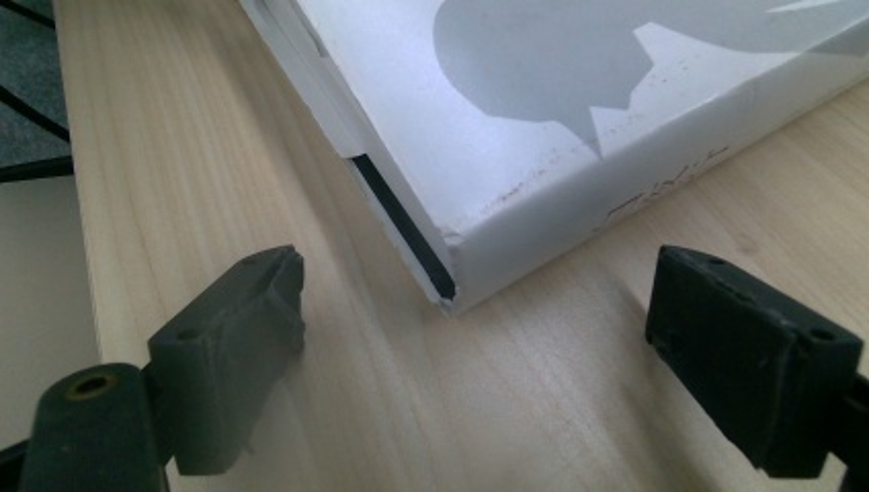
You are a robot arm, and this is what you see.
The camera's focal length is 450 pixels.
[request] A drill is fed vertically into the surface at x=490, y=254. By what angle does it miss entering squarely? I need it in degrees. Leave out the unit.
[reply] 82
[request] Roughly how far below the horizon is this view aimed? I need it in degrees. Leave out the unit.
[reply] 61
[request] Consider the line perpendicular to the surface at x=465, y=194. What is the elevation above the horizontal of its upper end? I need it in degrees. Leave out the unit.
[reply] 83
